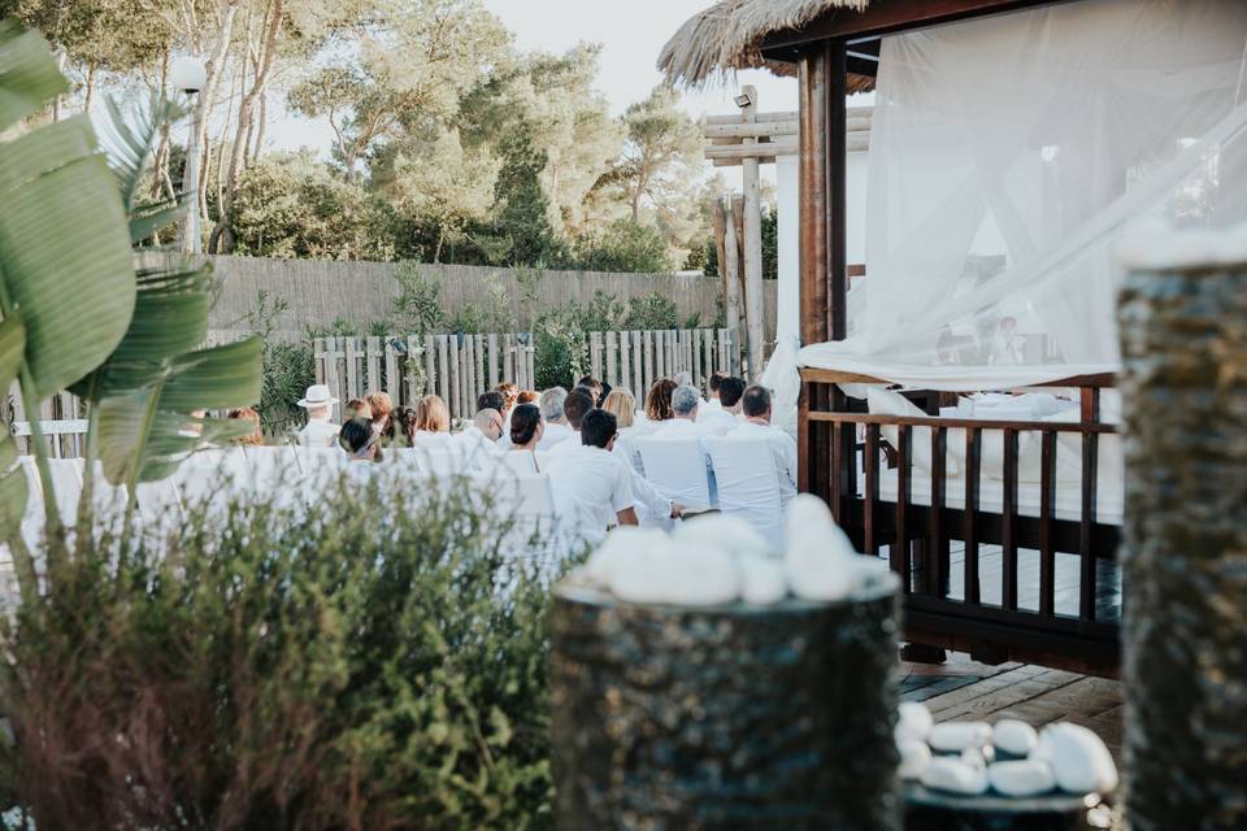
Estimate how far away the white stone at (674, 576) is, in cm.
188.9
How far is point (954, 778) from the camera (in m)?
2.445
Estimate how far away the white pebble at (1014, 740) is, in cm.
261.5
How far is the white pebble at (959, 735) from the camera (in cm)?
264.8
